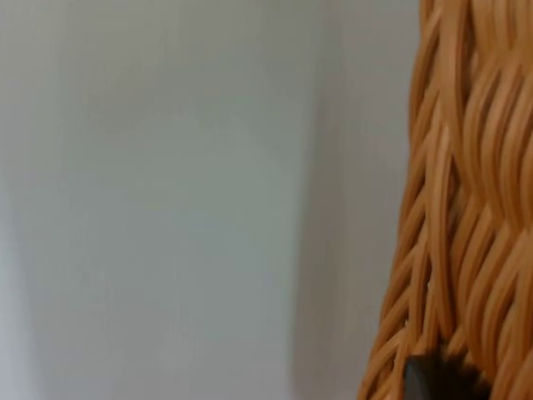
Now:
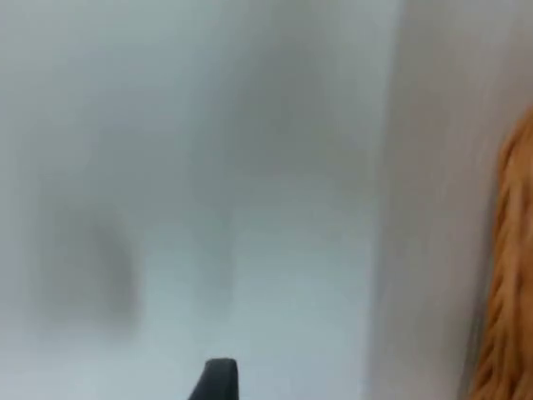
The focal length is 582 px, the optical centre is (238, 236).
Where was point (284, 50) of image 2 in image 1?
out of view
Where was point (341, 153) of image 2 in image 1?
out of view
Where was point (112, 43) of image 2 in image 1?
out of view
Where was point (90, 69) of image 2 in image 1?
out of view
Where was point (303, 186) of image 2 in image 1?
out of view
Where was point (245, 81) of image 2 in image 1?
out of view
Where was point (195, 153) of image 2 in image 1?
out of view
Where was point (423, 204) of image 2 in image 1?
out of view
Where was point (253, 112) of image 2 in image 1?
out of view
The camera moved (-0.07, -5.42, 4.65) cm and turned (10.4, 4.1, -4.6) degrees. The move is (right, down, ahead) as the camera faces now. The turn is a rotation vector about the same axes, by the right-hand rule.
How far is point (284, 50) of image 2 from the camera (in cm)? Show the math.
Match in image 1: out of view, so can't triangulate
Depth by eye ≈ 15.4 cm
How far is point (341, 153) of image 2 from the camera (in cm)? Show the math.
Match in image 1: out of view, so can't triangulate
Depth by eye ≈ 17.4 cm
